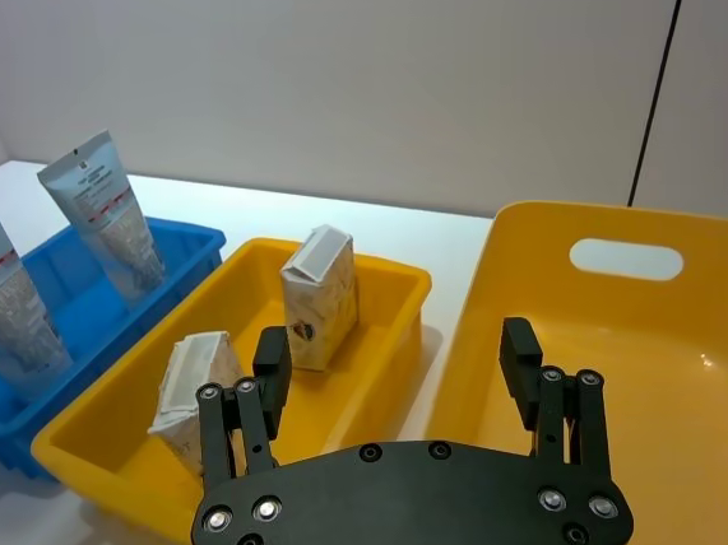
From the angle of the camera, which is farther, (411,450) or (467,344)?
(467,344)

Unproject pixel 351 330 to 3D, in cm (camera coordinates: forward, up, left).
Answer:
(45.0, -5.2, 1.1)

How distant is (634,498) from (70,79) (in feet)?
2.61

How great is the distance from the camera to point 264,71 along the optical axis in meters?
0.58

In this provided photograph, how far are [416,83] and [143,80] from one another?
0.36m

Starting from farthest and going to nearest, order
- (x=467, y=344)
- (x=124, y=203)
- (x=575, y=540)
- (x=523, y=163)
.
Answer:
(x=523, y=163) > (x=124, y=203) > (x=467, y=344) > (x=575, y=540)

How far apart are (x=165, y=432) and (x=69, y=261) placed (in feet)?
1.07

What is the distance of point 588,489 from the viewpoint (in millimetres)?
109

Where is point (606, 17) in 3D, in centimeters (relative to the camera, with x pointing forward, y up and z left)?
(42.3, 22.3, -21.1)

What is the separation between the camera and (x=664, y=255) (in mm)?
499

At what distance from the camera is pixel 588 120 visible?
0.49m

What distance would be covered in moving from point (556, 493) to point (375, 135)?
0.52 m

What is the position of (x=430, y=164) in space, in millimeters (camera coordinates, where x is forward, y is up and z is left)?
(583, 126, -78)

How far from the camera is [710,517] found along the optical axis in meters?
0.30

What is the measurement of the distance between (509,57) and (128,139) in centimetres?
53.9

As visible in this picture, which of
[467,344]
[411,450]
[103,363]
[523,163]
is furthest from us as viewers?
[523,163]

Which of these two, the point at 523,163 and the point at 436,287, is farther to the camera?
the point at 523,163

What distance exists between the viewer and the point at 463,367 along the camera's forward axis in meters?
0.33

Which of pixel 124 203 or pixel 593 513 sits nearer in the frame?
pixel 593 513

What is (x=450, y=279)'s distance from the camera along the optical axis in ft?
1.66

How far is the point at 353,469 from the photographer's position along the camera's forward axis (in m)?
0.12

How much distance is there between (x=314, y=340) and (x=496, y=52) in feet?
1.07

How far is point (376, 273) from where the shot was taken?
41.6cm
